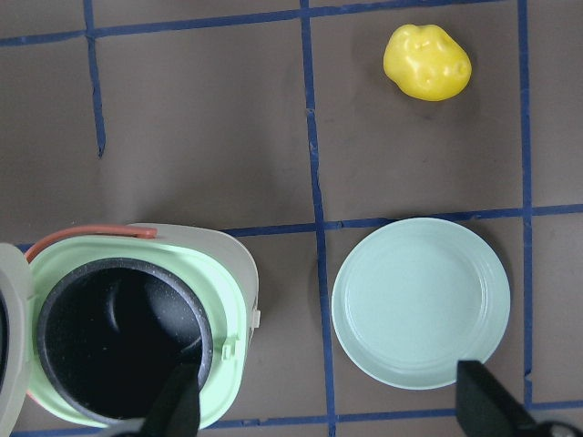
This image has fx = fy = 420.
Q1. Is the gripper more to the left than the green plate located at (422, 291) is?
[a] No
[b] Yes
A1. b

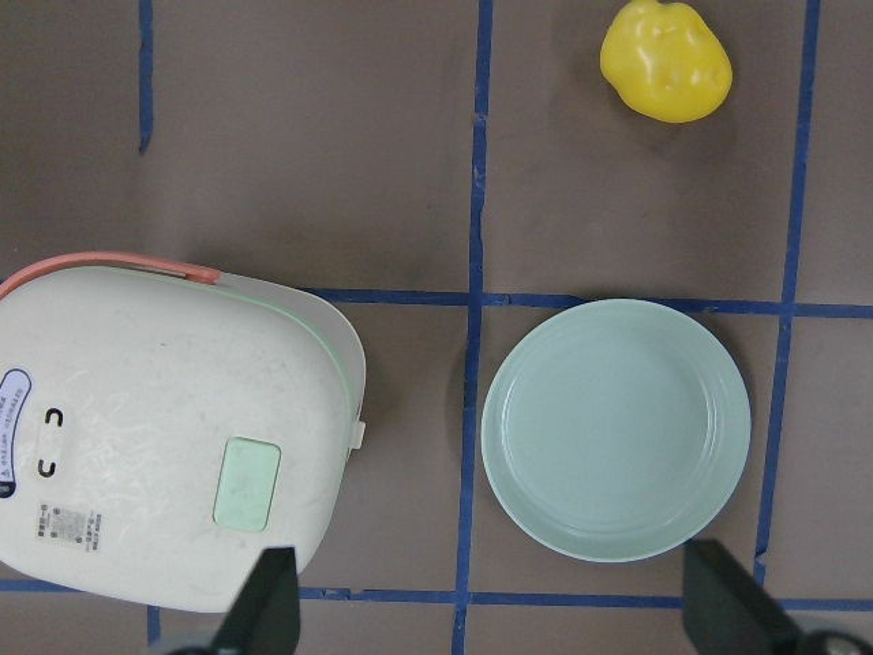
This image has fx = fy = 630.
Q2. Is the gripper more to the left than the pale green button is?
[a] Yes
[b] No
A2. b

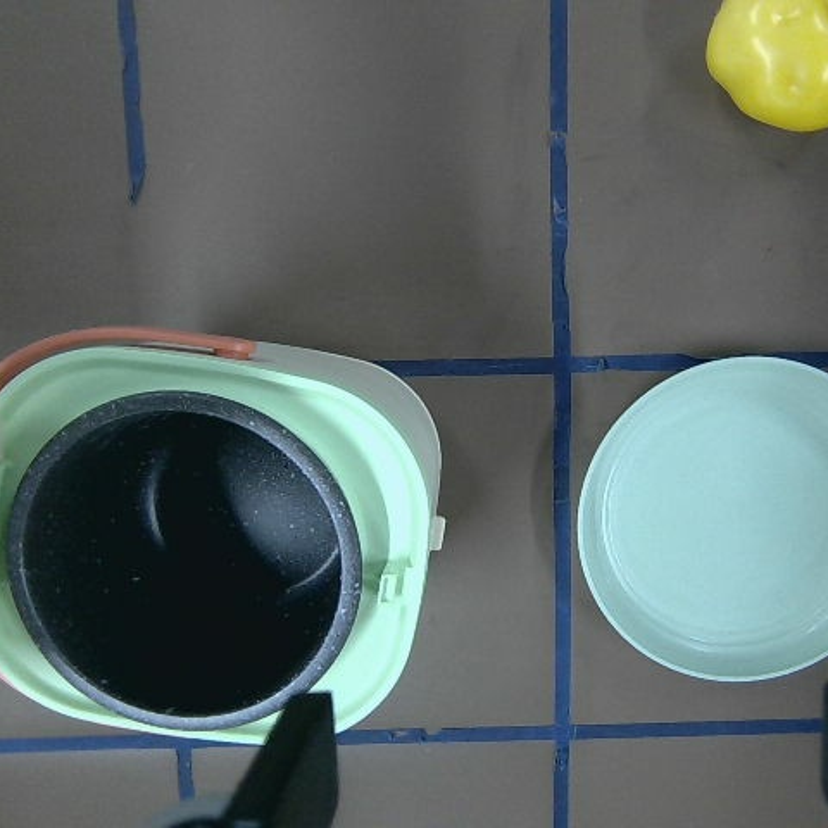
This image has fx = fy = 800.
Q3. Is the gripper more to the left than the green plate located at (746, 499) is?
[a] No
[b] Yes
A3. b

